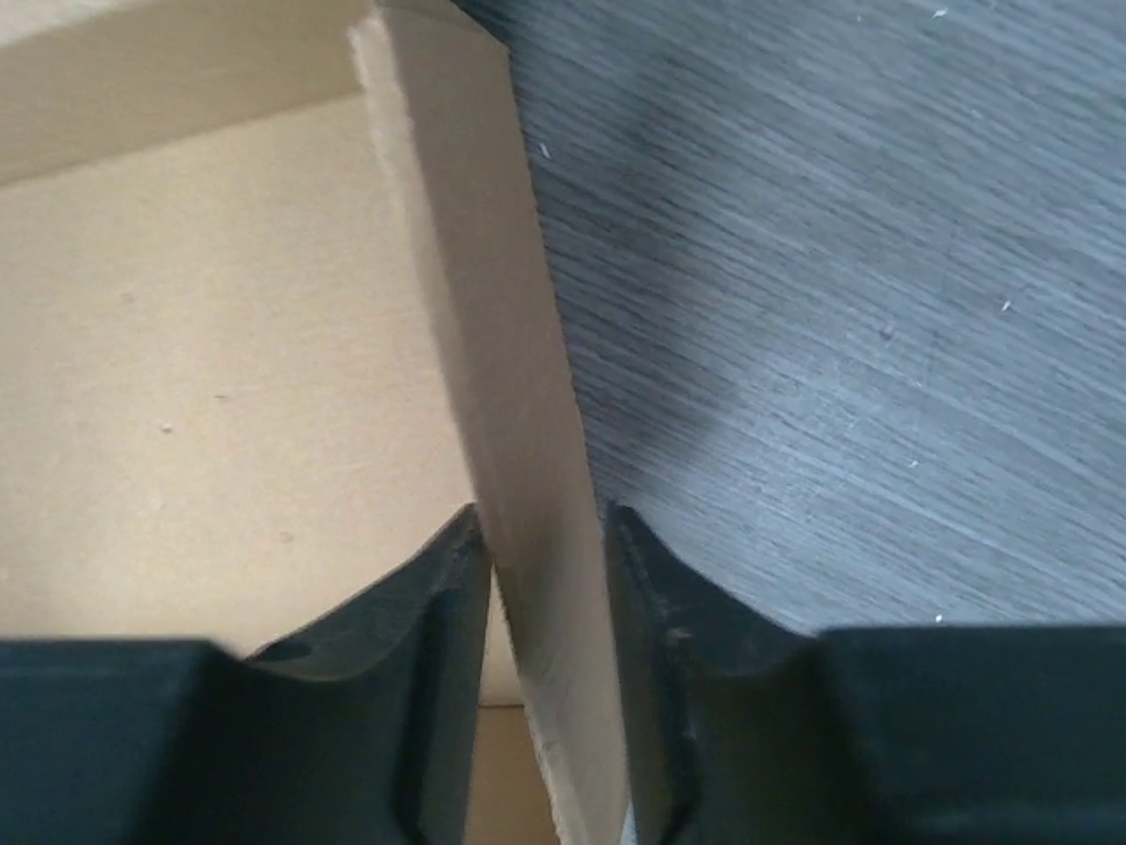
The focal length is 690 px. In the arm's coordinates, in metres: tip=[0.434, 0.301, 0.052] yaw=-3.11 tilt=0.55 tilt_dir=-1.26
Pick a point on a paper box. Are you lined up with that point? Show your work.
Paper box: at (284, 338)
Where the gripper would land: (543, 513)
Offset right in the picture ≈ -0.073 m
Offset up in the picture ≈ 0.029 m
Picture right, in the arm's axes = (cos(yaw), sin(yaw)) = (cos(-3.11), sin(-3.11)) = (-1.000, -0.032)
Picture up, in the arm's axes = (-sin(yaw), cos(yaw)) = (0.032, -1.000)
Move = offset right * picture right + offset up * picture up = -0.073 * (-1.000, -0.032) + 0.029 * (0.032, -1.000) = (0.074, -0.027) m
Goal = tip + move = (0.434, 0.301) + (0.074, -0.027) = (0.508, 0.274) m
Distance to move = sqrt(0.074^2 + (-0.027)^2) = 0.079 m
Lined up (within 0.02 m)? 0.079 >= 0.02, so no
